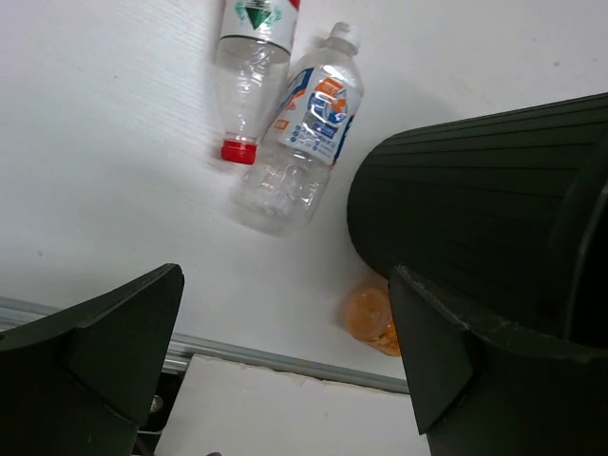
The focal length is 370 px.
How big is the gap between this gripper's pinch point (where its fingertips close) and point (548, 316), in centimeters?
14.0

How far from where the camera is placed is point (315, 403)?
0.47m

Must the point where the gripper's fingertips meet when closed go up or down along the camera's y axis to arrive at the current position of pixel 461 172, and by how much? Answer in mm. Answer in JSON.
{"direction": "up", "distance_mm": 59}

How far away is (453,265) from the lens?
0.839ft

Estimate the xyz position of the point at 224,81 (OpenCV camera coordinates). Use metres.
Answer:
(-0.064, -0.133, 0.328)

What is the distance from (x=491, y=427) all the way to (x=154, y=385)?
0.10 meters

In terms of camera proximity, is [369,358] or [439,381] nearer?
[439,381]

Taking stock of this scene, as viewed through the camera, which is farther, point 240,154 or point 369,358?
point 369,358

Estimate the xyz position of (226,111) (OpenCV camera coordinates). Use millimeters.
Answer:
(-63, -108, 334)

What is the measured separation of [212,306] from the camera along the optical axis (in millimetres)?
400

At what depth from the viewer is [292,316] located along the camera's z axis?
0.44 m

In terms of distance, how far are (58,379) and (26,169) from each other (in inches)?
12.40

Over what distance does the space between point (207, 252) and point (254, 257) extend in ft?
0.17

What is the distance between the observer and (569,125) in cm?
21.1

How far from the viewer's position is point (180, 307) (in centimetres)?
38.8

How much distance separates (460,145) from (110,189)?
305mm

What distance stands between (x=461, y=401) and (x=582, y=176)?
155mm

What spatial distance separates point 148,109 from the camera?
33.9 centimetres

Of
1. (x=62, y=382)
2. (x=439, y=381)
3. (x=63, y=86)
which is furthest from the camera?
(x=63, y=86)

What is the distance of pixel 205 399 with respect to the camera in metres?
0.41

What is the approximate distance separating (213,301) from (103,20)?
0.28 m

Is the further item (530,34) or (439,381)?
(530,34)

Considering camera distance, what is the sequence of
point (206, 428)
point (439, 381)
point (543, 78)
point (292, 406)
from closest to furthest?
1. point (439, 381)
2. point (206, 428)
3. point (292, 406)
4. point (543, 78)

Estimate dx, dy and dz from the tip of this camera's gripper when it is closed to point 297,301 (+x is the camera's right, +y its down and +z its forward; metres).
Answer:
(0.006, 0.065, 0.285)

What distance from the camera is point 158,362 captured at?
0.415ft

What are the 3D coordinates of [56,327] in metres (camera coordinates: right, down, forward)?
(-0.054, 0.022, 0.083)

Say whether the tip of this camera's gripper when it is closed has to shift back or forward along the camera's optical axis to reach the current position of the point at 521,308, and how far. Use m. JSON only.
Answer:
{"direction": "forward", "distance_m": 0.052}
